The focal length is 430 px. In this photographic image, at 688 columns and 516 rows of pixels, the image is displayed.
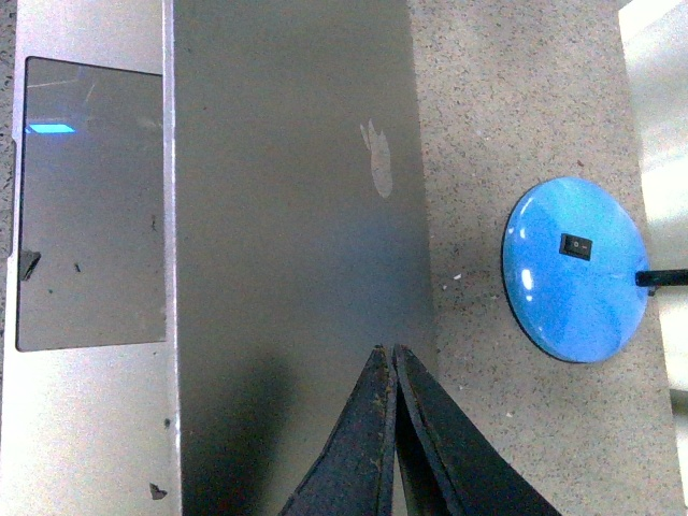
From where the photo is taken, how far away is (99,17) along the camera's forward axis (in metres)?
0.214

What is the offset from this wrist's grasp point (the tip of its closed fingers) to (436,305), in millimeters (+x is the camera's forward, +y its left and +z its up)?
(174, -51, -5)

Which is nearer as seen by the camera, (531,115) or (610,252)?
(610,252)

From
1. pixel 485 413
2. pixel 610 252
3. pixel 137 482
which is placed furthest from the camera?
pixel 610 252

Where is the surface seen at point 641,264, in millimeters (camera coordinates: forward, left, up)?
(319, -223, -2)

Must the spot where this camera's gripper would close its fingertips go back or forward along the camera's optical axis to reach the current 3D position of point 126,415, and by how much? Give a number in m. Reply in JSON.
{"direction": "forward", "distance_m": 0.094}

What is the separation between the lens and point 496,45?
0.327 meters

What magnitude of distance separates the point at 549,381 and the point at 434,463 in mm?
275

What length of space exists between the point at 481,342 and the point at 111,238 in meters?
0.227

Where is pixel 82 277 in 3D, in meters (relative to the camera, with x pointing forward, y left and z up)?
(0.195, 0.121, -0.007)

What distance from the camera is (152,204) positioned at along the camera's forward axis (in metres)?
0.212

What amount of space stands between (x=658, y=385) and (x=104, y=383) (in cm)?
40.3

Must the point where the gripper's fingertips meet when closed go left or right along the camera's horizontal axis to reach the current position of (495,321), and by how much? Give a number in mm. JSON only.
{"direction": "right", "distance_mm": 95}

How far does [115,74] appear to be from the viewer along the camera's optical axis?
21.3 centimetres

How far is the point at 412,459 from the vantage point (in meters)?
0.081

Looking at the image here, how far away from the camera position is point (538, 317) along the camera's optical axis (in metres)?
0.290

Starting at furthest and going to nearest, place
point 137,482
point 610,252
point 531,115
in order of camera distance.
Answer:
point 531,115
point 610,252
point 137,482

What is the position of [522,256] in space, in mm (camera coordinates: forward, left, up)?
(290, -121, 4)

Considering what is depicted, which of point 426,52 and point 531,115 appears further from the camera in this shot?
point 531,115

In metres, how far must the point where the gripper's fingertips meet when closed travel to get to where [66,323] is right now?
0.161

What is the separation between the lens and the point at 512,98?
325 millimetres

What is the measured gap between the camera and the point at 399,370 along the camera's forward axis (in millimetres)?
89

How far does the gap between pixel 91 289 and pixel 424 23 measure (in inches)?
10.72

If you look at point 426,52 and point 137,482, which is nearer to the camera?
point 137,482

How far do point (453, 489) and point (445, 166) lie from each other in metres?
0.256

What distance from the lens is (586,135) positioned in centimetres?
35.4
